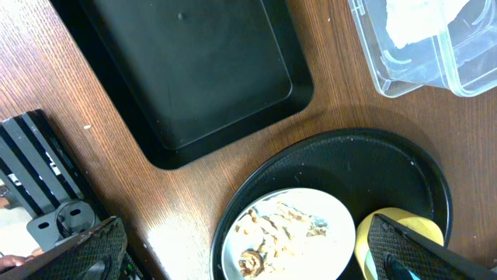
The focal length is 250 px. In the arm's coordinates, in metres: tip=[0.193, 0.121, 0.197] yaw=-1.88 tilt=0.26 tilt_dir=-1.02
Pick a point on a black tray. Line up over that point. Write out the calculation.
Black tray: pixel (363, 164)
Spot straight below the gripper: (217, 123)
Gap right in the picture ~ 0.196 m
Gap up in the picture ~ -0.061 m
Picture right, in the arm's axes = (cos(yaw), sin(yaw)) = (cos(-1.88), sin(-1.88)) = (-0.304, -0.953)
Picture up, in the arm's axes = (-sin(yaw), cos(yaw)) = (0.953, -0.304)
Move = gap right * picture right + gap up * picture up = 0.196 * (-0.304, -0.953) + (-0.061) * (0.953, -0.304) = (-0.118, -0.168) m
Goal = tip + move = (0.193, 0.121) + (-0.118, -0.168) = (0.075, -0.047) m
Length of the move = sqrt((-0.118)**2 + (-0.168)**2) = 0.205 m
Already lined up (within 0.02 m)? 0.205 >= 0.02, so no
